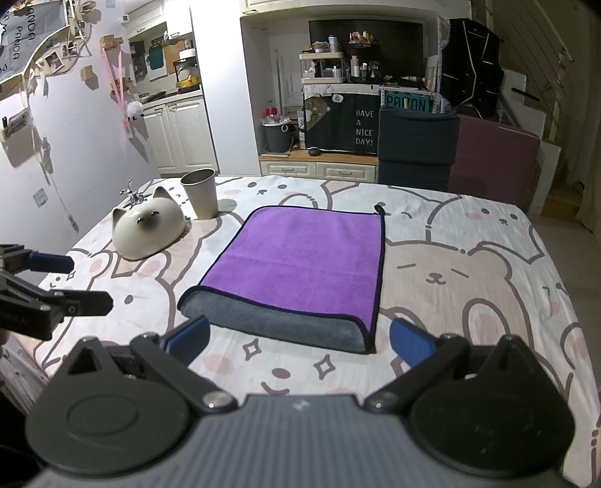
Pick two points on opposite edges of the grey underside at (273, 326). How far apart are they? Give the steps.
Physical size ≈ 4.3 cm
Opposite edges: (271, 338), (277, 309)
Size in pixels = √((277 - 271)² + (338 - 309)²) = 30 px
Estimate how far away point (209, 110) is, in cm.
211.9
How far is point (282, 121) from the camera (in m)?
2.183
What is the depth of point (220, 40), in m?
1.657
